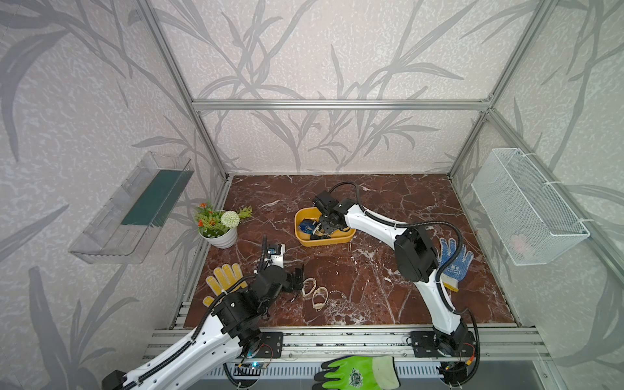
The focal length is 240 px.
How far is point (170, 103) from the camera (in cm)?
86.1
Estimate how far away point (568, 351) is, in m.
0.679
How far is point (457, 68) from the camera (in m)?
0.878
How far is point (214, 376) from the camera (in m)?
0.705
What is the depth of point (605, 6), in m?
0.587
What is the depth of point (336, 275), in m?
0.901
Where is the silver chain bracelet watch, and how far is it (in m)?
(343, 295), 0.844 m
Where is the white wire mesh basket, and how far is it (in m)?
(525, 224), 0.799 m
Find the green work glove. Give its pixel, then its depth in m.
(348, 372), 0.690 m
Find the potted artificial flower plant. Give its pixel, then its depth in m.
(219, 229), 0.901 m
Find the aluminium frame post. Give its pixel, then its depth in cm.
(152, 18), 73.1 cm
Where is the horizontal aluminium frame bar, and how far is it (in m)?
(461, 104), 0.956 m
